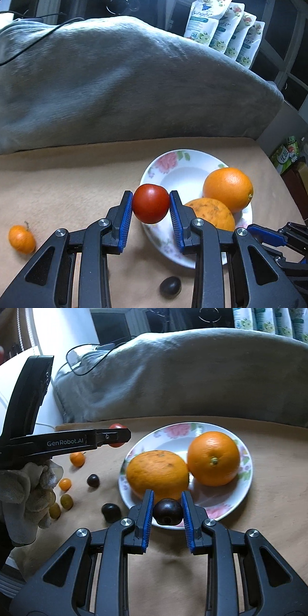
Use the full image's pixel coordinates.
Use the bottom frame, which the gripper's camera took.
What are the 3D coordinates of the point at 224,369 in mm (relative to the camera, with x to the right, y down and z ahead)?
(112, -150, 180)

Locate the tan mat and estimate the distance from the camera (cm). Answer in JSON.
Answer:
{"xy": [283, 474], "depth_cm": 14.8}

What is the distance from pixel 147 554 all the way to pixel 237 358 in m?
0.300

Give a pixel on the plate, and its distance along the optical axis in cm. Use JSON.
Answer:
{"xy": [221, 509], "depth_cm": 13.1}

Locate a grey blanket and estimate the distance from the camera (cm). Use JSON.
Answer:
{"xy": [188, 374], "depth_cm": 21.1}

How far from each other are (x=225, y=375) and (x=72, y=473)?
358 millimetres

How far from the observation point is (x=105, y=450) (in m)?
0.307

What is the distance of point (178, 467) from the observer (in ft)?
0.489

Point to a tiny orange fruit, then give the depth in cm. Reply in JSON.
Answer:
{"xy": [64, 484], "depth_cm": 25.0}

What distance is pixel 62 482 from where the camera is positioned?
25.0cm

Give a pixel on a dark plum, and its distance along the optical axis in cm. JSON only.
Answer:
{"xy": [168, 511], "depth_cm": 10.1}

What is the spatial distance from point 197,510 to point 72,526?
203mm

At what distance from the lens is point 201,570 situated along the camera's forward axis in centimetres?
11.2

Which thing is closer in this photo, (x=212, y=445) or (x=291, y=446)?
(x=212, y=445)

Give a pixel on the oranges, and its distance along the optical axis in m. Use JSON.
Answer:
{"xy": [157, 471], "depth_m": 0.144}

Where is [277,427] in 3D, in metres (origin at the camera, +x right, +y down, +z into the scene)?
(0.227, -0.063, 0.192)

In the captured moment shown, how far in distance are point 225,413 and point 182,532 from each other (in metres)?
0.218

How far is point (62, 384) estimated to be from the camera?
14.37 inches

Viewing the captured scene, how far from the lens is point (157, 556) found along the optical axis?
0.137 m

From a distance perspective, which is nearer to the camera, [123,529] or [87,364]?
[123,529]

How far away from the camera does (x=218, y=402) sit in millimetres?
228

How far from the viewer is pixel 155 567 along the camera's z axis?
0.127 m
